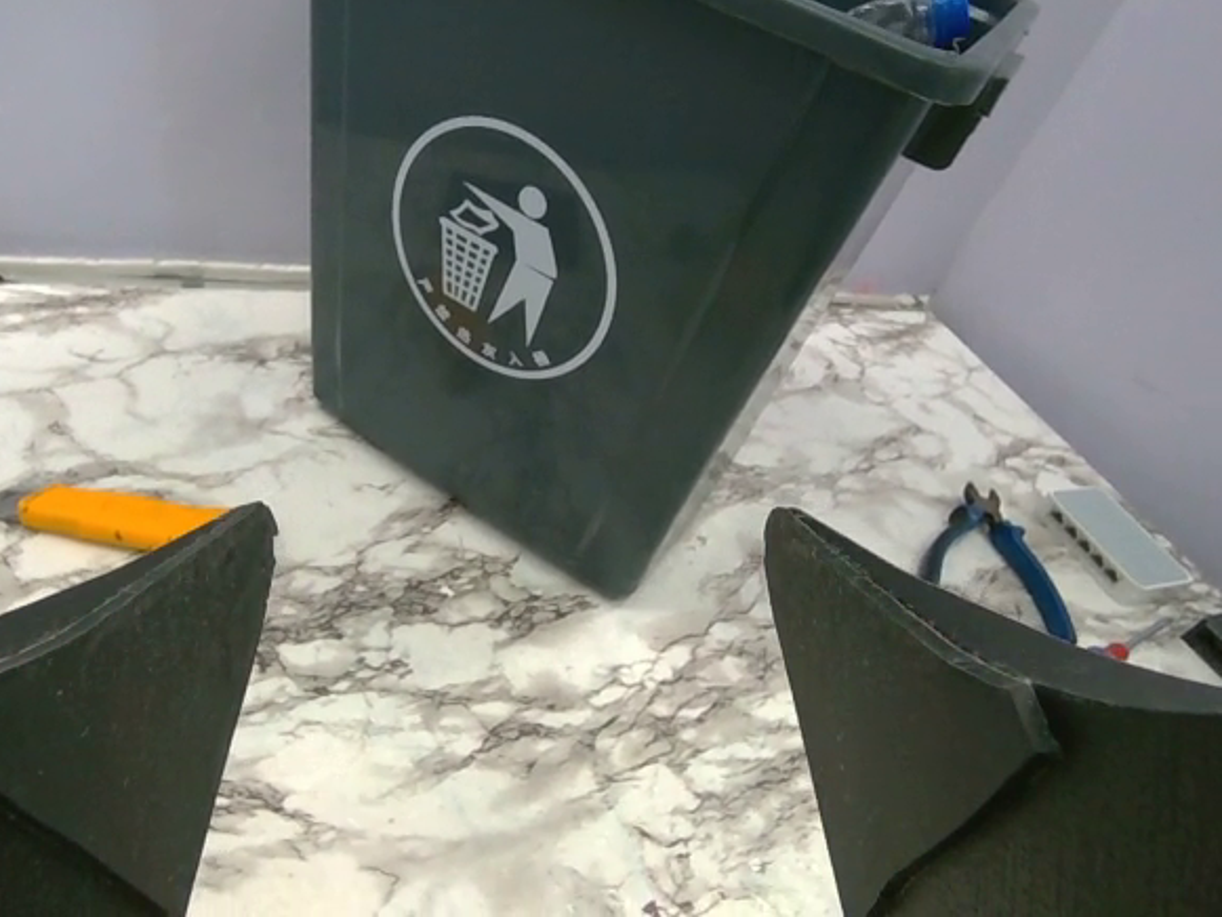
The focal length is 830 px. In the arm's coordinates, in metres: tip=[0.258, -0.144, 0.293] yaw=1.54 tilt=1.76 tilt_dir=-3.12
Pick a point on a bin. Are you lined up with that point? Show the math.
Bin: at (718, 308)
Going straight down, the gripper lands: below the image
Gap right in the image ≈ 0.092 m
Gap up in the image ≈ 0.201 m
Image right, in the arm's axes = (cos(yaw), sin(yaw)) = (cos(1.54), sin(1.54)) = (0.031, 1.000)
Image up, in the arm's axes = (-sin(yaw), cos(yaw)) = (-1.000, 0.031)
Move = gap right * image right + gap up * image up = 0.092 * (0.031, 1.000) + 0.201 * (-1.000, 0.031) = (-0.198, 0.098) m
Target = tip + move = (0.258, -0.144) + (-0.198, 0.098) = (0.060, -0.046) m
Distance to move = sqrt((-0.198)^2 + 0.098^2) = 0.221 m
Lined up (within 0.02 m)? 0.221 >= 0.02, so no
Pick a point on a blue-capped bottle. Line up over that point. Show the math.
Blue-capped bottle: at (939, 9)
Going straight down, the gripper lands: below the image
Gap right in the image ≈ 0.204 m
Gap up in the image ≈ 0.377 m
Image right, in the arm's axes = (cos(yaw), sin(yaw)) = (cos(1.54), sin(1.54)) = (0.031, 1.000)
Image up, in the arm's axes = (-sin(yaw), cos(yaw)) = (-1.000, 0.031)
Move = gap right * image right + gap up * image up = 0.204 * (0.031, 1.000) + 0.377 * (-1.000, 0.031) = (-0.371, 0.216) m
Target = tip + move = (0.258, -0.144) + (-0.371, 0.216) = (-0.113, 0.072) m
Distance to move = sqrt((-0.371)^2 + 0.216^2) = 0.429 m
Lined up before moving (within 0.02 m)? 0.429 >= 0.02, so no
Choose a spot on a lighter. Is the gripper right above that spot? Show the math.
Lighter: at (118, 518)
Going straight down, the gripper lands: below the image
Gap right in the image ≈ -0.170 m
Gap up in the image ≈ 0.207 m
Image right, in the arm's axes = (cos(yaw), sin(yaw)) = (cos(1.54), sin(1.54)) = (0.031, 1.000)
Image up, in the arm's axes = (-sin(yaw), cos(yaw)) = (-1.000, 0.031)
Move = gap right * image right + gap up * image up = -0.170 * (0.031, 1.000) + 0.207 * (-1.000, 0.031) = (-0.212, -0.164) m
Target = tip + move = (0.258, -0.144) + (-0.212, -0.164) = (0.046, -0.308) m
Distance to move = sqrt((-0.212)^2 + (-0.164)^2) = 0.268 m
Lined up (within 0.02 m)? 0.268 >= 0.02, so no
